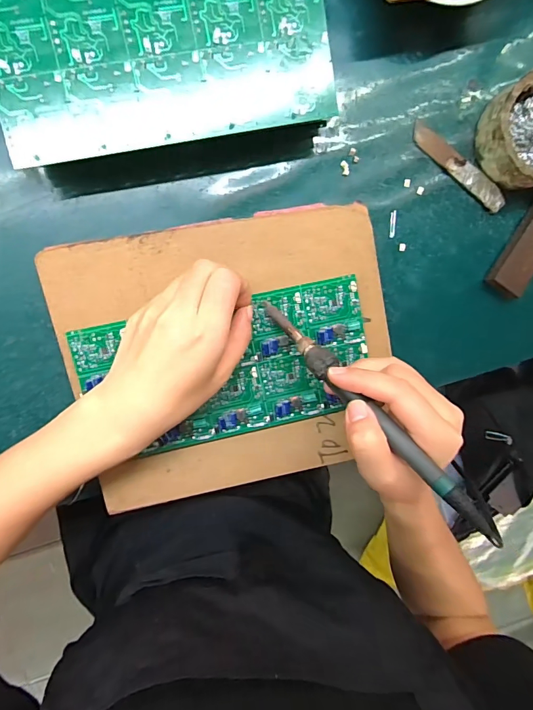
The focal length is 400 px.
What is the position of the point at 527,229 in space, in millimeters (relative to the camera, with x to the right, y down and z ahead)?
(225, -108, 341)

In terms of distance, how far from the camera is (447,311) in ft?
1.177

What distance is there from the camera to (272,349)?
0.310 meters

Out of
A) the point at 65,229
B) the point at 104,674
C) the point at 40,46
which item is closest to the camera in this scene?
the point at 104,674

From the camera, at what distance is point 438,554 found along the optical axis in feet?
1.100

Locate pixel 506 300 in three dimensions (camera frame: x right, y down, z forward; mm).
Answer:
(221, -51, 365)

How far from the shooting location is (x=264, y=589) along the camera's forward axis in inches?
11.95

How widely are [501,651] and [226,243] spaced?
0.381 meters

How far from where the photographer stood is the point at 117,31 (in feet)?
0.846

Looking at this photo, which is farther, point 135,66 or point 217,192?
point 217,192

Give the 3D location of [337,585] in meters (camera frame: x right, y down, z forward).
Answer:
(0.055, 0.179, 0.308)

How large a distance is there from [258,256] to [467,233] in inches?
7.55

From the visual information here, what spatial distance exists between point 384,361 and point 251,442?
13.9cm

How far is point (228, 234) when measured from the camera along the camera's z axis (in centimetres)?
30.8

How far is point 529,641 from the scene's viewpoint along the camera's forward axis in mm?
1533

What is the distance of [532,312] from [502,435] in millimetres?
376

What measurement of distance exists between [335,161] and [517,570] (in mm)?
918

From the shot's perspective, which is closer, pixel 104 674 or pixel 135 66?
pixel 104 674

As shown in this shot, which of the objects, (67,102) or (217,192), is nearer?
(67,102)

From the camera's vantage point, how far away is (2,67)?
252 millimetres

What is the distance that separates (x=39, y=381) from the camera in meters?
0.328

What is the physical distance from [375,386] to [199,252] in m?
0.168

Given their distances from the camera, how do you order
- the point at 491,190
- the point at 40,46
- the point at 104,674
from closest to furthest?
the point at 104,674
the point at 40,46
the point at 491,190
